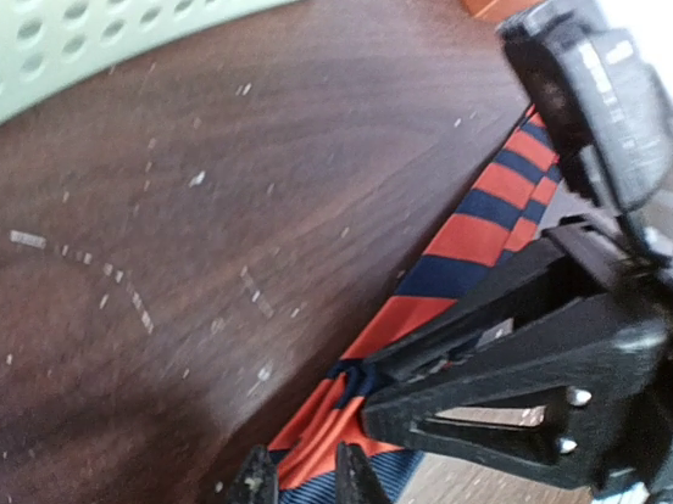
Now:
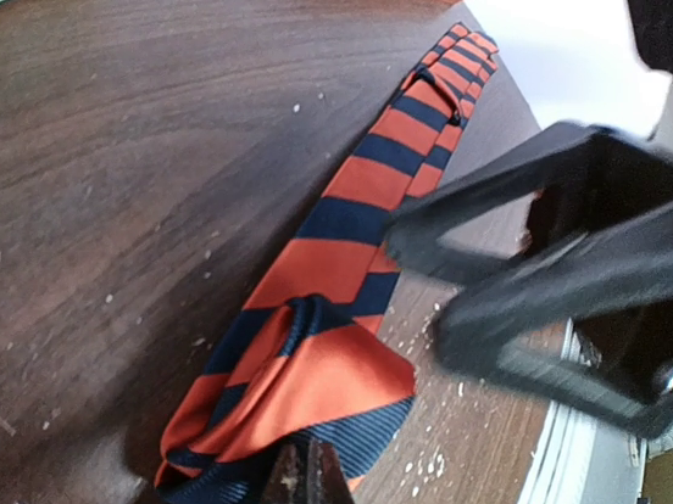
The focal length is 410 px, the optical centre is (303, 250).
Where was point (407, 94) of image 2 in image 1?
[534, 120]
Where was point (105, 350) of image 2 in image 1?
[342, 266]
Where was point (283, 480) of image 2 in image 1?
on the gripper
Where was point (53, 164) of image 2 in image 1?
[306, 134]
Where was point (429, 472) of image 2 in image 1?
hidden
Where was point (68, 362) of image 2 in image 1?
[317, 270]
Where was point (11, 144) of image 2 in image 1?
[275, 114]
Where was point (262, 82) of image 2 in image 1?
[434, 99]
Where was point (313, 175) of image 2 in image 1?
[471, 173]
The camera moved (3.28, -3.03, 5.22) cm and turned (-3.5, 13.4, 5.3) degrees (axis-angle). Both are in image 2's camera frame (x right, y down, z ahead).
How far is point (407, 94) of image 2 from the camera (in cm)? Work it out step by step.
Match in image 1: (534, 120)
Lens distortion: too large to triangulate
Estimated depth ≈ 23.5 cm
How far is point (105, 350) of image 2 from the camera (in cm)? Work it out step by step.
Match in image 1: (342, 266)
Lens distortion: too large to triangulate
Estimated depth ≈ 10.1 cm
